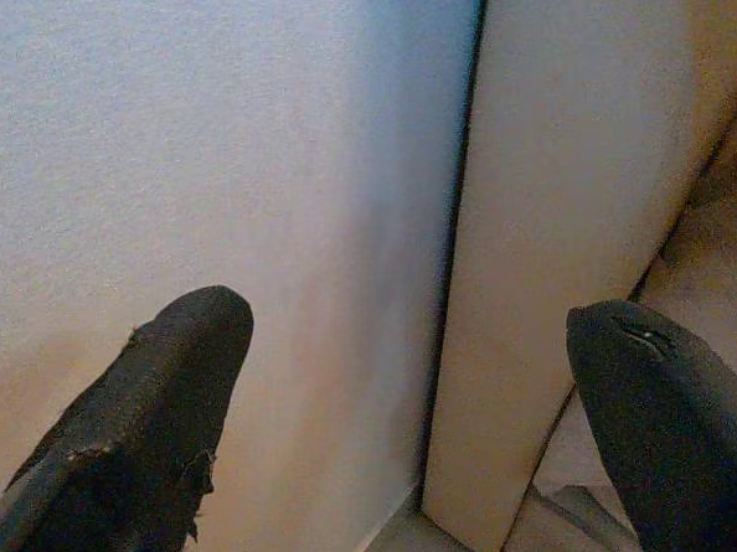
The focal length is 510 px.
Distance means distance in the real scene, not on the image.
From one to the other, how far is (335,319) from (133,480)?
0.968 feet

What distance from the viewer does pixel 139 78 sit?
0.170 m

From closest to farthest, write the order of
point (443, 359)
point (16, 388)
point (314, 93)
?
point (16, 388)
point (314, 93)
point (443, 359)

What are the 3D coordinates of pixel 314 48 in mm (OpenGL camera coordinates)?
(-25, 104, -231)

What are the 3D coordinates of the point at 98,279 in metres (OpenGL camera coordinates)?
(-0.101, -0.001, -0.188)

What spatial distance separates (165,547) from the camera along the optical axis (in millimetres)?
67

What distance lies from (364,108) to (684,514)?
250 millimetres

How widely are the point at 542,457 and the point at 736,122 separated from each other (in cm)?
33.2

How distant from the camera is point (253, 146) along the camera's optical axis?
224 mm

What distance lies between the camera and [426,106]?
325mm

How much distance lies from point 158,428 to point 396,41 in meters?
0.262

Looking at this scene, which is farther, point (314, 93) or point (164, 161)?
point (314, 93)

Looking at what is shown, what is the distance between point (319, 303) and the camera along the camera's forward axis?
33.0 cm

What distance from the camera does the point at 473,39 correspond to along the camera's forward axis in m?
0.334

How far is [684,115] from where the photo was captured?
10.77 inches

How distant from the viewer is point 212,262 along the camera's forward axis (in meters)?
0.233

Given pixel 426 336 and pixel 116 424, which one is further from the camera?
pixel 426 336

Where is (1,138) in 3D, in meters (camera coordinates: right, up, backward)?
(-0.106, 0.040, -0.145)

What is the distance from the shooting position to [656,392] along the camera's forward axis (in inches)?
2.84

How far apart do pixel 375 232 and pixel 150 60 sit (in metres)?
0.197

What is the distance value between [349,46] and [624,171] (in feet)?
0.601

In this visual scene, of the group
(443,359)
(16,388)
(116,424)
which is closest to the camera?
(116,424)

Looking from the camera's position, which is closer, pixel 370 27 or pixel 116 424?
pixel 116 424
